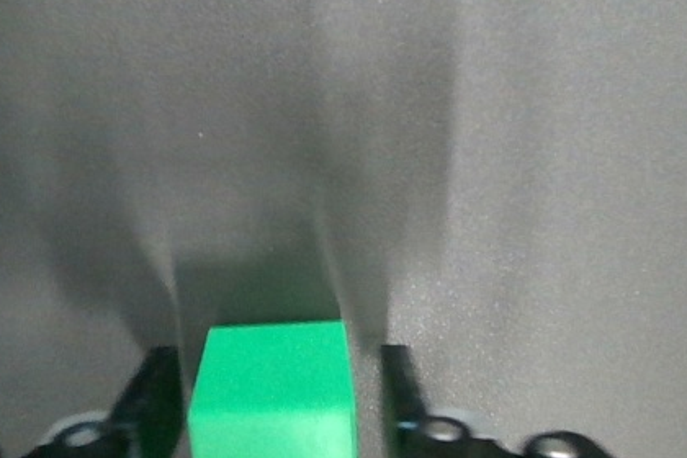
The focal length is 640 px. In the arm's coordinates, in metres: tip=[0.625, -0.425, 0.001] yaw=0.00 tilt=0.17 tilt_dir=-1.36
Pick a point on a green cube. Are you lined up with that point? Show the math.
Green cube: at (275, 432)
Going straight down, the gripper lands at: (281, 407)
Offset right in the image ≈ 0.000 m
Offset up in the image ≈ 0.016 m, ignoring height (the point only appears below the landing spot because of the viewpoint)
Image right, in the arm's axes = (cos(yaw), sin(yaw)) = (cos(0.00), sin(0.00)) = (1.000, 0.000)
Image up, in the arm's axes = (-sin(yaw), cos(yaw)) = (0.000, 1.000)
Move = offset right × image right + offset up × image up = 0.000 × (1.000, 0.000) + 0.016 × (0.000, 1.000) = (0.000, 0.016) m
New position = tip + move = (0.625, -0.425) + (0.000, 0.016) = (0.625, -0.409) m
Distance to move = √(0.000² + 0.016²) = 0.016 m
Lined up (within 0.02 m)? 0.016 < 0.02, so yes
